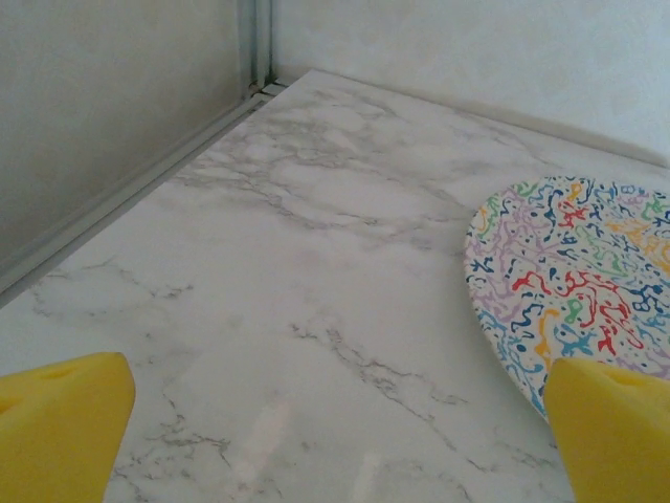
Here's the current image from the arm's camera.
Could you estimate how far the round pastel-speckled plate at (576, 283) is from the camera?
24.6 centimetres.
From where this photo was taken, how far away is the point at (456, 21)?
39.2 centimetres.
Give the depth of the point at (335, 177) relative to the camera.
32.9 centimetres.
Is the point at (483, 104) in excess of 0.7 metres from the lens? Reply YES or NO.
NO.
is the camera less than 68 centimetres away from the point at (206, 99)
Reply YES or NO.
YES.
